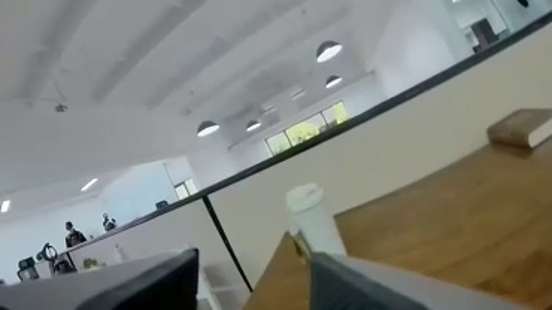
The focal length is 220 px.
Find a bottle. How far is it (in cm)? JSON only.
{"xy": [314, 221], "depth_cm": 42.6}
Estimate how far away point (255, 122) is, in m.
6.511
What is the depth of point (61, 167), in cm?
364.9
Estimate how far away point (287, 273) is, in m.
0.527
